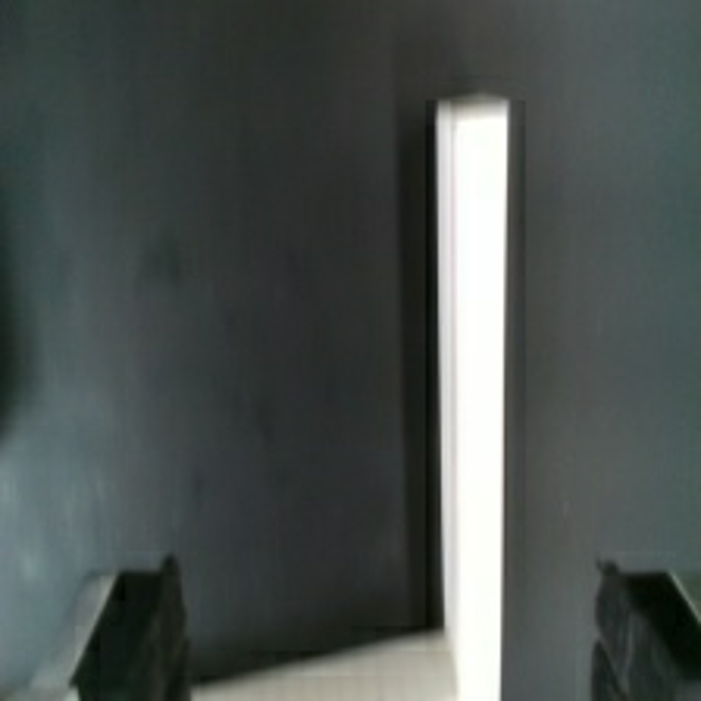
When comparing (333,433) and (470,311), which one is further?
(333,433)

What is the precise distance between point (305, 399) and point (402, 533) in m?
0.07

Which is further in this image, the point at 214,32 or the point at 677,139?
the point at 677,139

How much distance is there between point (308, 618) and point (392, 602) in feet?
0.15

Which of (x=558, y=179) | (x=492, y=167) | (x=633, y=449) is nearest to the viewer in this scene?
(x=492, y=167)

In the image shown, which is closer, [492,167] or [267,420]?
[492,167]

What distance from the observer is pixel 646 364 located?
0.25 meters

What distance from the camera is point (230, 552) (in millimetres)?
250

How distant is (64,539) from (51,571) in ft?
0.04

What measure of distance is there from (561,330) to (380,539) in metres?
0.11

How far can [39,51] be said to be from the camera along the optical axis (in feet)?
0.66

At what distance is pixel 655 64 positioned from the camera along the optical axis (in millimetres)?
227

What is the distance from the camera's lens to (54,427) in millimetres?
228

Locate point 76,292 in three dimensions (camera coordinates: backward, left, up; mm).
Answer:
(-219, 123, 13)

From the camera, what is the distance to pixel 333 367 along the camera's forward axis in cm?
23.8

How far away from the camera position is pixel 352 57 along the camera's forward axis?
8.40 inches

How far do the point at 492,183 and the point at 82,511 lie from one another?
20.7 cm

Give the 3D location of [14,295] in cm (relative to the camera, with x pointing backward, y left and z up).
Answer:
(-21.6, 14.9, 1.2)

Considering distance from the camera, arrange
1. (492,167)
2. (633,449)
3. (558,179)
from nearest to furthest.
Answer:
(492,167) → (558,179) → (633,449)

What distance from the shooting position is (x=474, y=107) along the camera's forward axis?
21.9 centimetres

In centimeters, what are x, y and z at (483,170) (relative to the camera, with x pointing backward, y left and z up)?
(-20.1, -5.2, 4.0)

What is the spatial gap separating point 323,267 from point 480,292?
7.1cm

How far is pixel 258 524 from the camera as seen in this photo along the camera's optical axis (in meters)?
0.25
